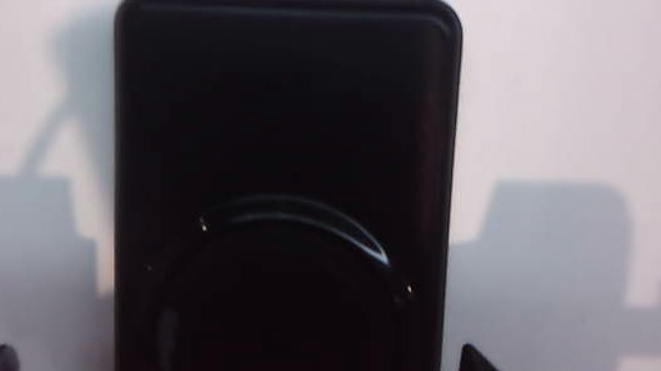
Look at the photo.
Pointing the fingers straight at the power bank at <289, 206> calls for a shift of 0.9 centimeters right and 0.8 centimeters up.
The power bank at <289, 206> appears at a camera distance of 11.5 centimeters.
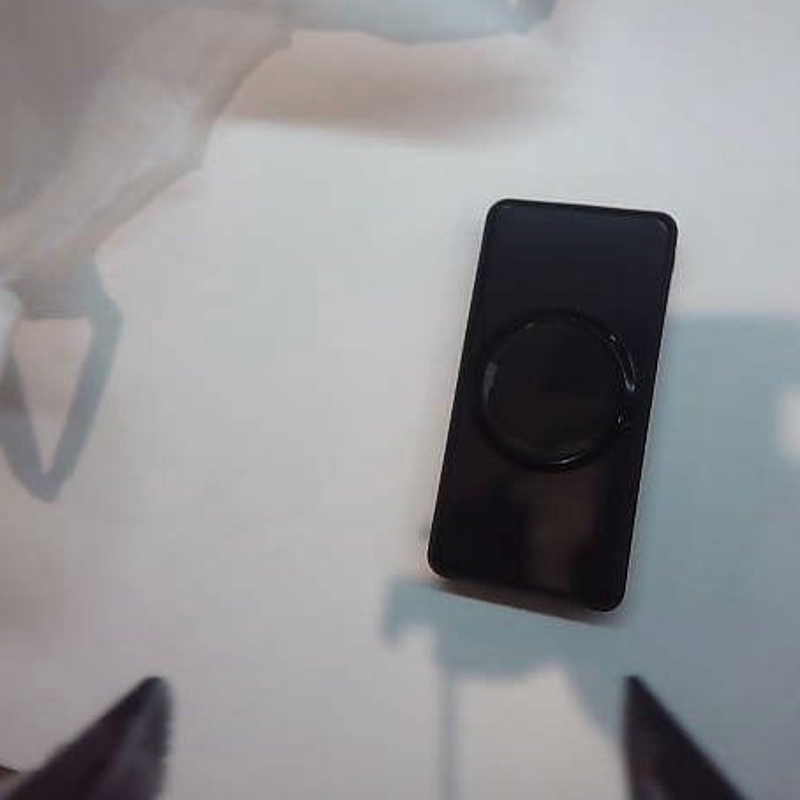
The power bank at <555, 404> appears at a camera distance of 27.9 centimeters.
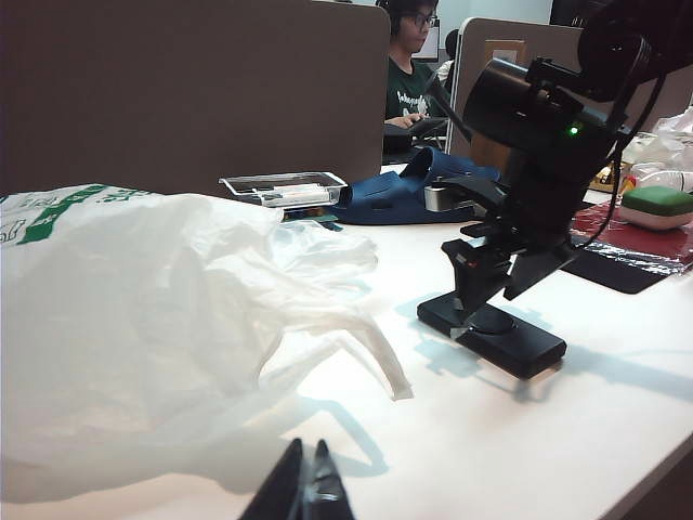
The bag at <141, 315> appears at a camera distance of 30.6 centimeters.
